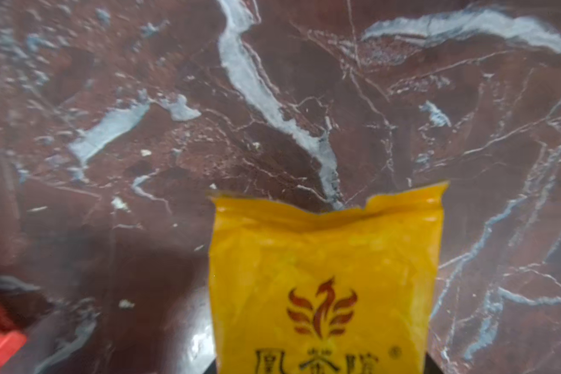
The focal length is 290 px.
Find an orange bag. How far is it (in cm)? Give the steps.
Pixel: (320, 284)
Edges: (213, 320), (428, 320)
Size in the image = 428 − 213 = 215 px
Real size ≈ 5.1 cm
Depth = focal length × real size ÷ size in the image = 290 × 5.1 ÷ 215 = 6.9 cm
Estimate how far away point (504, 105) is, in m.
0.132
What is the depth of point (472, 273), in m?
0.143
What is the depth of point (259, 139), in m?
0.120
